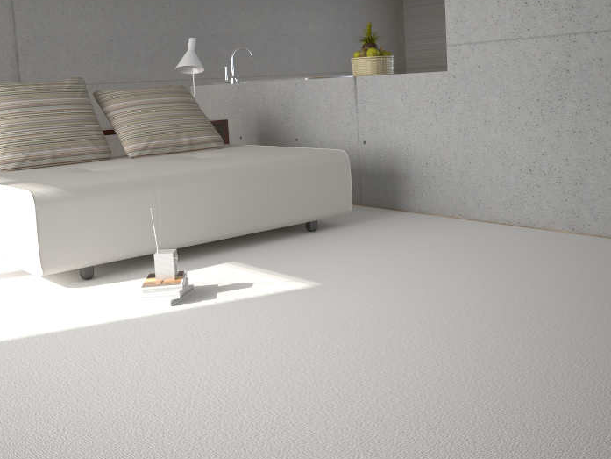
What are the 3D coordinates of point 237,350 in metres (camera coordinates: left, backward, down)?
(0.26, -2.98, 0.45)

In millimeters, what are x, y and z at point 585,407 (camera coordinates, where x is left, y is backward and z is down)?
(-820, -2299, 520)

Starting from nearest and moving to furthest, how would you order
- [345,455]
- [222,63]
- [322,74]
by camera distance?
[345,455] → [222,63] → [322,74]

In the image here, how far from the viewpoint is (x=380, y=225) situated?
5265 mm

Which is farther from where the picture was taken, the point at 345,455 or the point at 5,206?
the point at 5,206

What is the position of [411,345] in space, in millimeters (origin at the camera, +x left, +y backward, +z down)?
(-394, -2912, 427)

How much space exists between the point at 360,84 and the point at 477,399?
152 inches

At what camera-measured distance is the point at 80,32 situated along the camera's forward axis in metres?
8.00

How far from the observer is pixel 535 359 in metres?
2.69

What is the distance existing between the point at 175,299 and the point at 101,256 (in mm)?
718

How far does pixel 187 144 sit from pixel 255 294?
228 centimetres

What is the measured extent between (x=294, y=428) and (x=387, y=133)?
3.74m

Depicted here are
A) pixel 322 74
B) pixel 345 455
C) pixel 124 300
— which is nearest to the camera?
pixel 345 455

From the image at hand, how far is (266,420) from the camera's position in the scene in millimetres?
2361

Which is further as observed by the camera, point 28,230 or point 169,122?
point 169,122

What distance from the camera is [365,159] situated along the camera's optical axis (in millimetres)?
5992

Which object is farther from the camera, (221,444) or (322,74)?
(322,74)

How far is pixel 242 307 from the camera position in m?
3.54

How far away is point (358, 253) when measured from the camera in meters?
4.47

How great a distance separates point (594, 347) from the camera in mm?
2763

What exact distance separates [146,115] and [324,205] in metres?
1.56

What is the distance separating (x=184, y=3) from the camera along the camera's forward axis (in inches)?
342

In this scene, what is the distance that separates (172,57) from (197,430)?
6.94m
